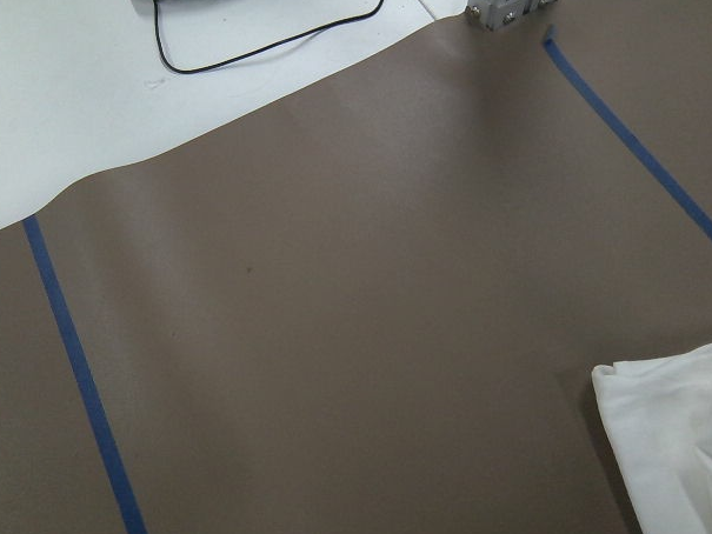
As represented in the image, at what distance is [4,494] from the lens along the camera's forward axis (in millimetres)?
316

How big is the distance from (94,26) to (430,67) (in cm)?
40.0

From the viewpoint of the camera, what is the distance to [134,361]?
342 mm

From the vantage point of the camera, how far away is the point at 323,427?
0.321m

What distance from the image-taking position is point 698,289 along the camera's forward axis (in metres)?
0.341

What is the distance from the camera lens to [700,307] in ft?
1.105

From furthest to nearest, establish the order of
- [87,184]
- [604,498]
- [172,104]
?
1. [172,104]
2. [87,184]
3. [604,498]

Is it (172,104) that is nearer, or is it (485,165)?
(485,165)

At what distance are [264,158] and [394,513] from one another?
0.250 m

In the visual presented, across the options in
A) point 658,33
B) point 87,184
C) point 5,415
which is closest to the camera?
point 5,415

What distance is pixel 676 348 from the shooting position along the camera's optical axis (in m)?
0.328

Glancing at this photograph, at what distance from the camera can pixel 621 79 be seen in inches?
15.96

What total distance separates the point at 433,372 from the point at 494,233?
102mm

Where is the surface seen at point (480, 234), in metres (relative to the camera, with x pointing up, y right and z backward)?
(0.021, 0.083, -0.363)

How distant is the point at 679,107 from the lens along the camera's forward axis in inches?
15.50

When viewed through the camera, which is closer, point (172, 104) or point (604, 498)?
point (604, 498)

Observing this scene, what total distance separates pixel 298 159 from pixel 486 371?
19.5 centimetres

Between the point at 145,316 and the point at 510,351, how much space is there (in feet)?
0.757

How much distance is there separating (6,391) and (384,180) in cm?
27.7

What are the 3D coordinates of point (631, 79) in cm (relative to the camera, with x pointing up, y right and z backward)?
(13.9, 20.4, -40.5)

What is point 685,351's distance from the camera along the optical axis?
32.7 centimetres

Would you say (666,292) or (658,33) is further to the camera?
(658,33)

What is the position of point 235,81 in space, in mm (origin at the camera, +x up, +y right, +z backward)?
(188, -121, -557)
